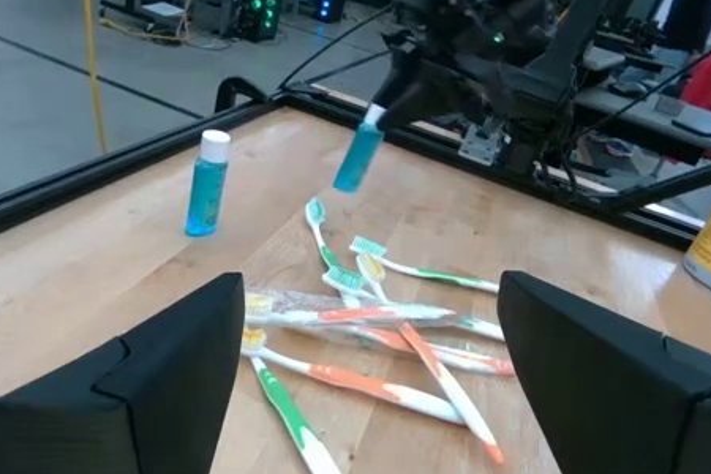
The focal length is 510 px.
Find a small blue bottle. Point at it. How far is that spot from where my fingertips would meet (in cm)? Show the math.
Where the fingertips would meet: pixel (369, 289), depth ~ 11.0 cm
Small blue bottle: pixel (214, 152), depth ~ 41.4 cm
Forward = object depth - fingertip depth = 41.4 - 11.0 = 30.4 cm
Right of the fingertips ~ -9.7 cm
Down from the fingertips ~ -5.8 cm
Straight-line distance = sqrt(forward**2 + right**2 + down**2) = sqrt(30.4**2 + (-9.7)**2 + (-5.8)**2) = 32.4 cm
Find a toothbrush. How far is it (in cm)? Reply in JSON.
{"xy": [400, 394], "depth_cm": 32.8}
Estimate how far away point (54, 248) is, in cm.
38.4
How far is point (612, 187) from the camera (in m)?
0.769
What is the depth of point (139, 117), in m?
2.846
